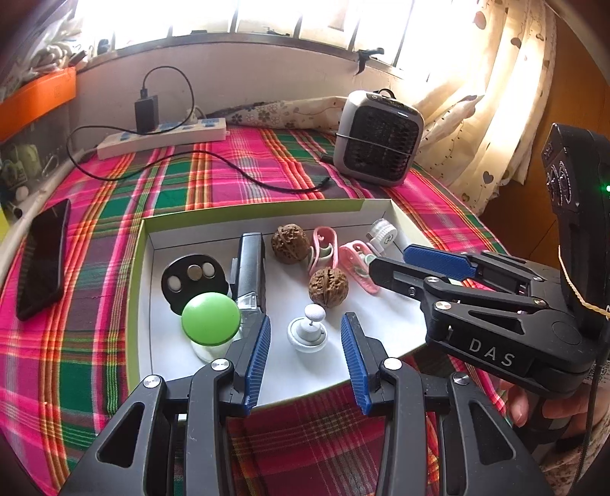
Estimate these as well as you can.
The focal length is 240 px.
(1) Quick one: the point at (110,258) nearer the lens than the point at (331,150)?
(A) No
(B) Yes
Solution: (B) Yes
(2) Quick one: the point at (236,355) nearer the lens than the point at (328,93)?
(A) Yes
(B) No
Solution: (A) Yes
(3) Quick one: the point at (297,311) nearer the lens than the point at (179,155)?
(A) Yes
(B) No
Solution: (A) Yes
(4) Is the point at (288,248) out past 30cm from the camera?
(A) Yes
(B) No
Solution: (B) No
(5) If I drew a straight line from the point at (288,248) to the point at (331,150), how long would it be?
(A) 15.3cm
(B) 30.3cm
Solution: (B) 30.3cm
